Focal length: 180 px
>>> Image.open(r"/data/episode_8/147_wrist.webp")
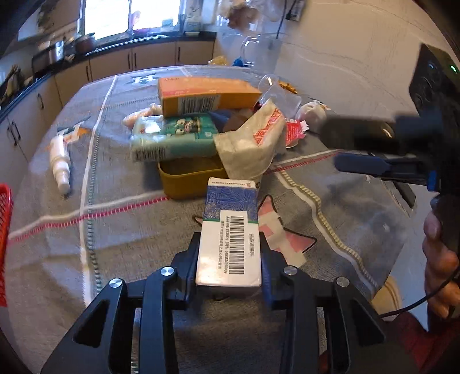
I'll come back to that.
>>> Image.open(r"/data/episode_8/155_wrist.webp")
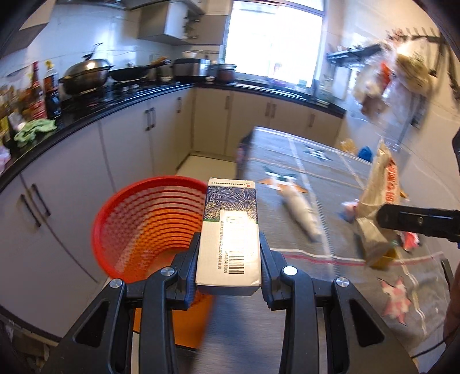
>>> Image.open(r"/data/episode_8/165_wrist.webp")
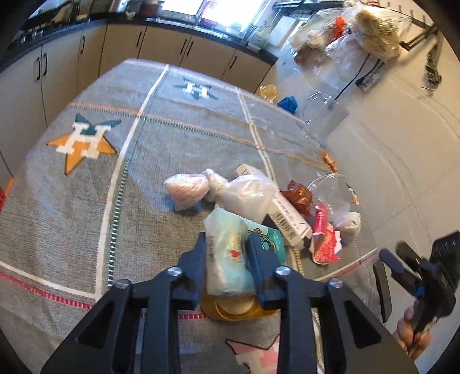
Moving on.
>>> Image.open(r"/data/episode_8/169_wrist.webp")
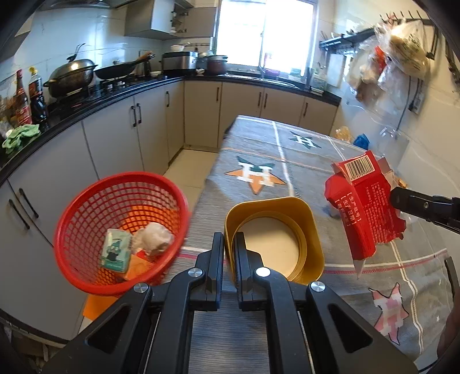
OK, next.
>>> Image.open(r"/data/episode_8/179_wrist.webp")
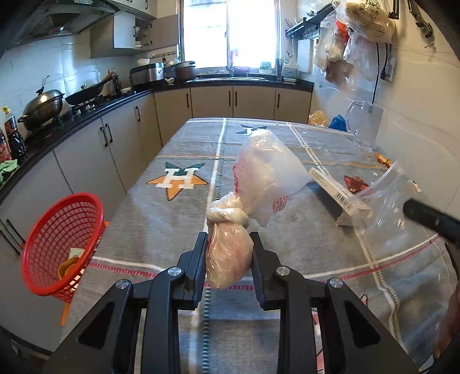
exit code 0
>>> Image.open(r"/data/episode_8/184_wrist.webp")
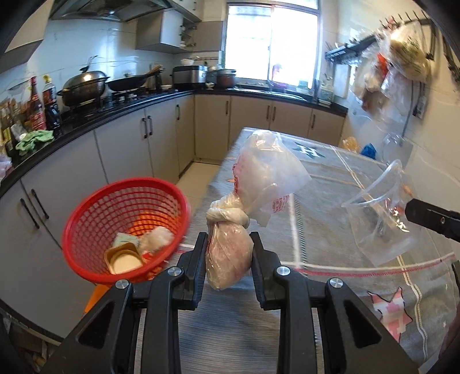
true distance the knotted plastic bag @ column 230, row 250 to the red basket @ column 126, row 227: 31.1 centimeters
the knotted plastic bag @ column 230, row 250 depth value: 9.5 centimeters
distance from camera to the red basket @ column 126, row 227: 31.8 centimeters
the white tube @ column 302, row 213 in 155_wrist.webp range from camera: 25.0 centimeters
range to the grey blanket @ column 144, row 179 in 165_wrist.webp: 17.0 centimeters
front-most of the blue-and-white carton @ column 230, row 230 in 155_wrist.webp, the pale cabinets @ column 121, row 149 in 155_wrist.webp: The blue-and-white carton
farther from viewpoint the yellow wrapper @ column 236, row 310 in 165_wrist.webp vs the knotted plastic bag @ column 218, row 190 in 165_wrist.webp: The knotted plastic bag
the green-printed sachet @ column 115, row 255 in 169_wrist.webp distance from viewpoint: 24.2 centimeters
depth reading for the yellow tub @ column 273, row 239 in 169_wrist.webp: 12.6 centimeters
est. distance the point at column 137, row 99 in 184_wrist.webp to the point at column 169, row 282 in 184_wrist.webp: 112.6 centimeters
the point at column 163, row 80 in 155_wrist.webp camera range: 135.0 centimeters
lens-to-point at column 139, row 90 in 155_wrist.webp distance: 87.7 centimeters
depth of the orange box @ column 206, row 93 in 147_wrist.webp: 14.7 centimeters
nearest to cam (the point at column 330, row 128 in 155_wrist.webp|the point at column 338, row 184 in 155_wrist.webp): The point at column 338, row 184 in 155_wrist.webp
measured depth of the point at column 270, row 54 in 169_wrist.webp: 135.0 centimeters
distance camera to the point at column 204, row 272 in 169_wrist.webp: 7.9 centimeters
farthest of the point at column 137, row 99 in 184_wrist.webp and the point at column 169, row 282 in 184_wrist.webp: The point at column 137, row 99 in 184_wrist.webp
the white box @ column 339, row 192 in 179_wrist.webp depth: 20.8 centimeters
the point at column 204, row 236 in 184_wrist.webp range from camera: 11.1 centimeters
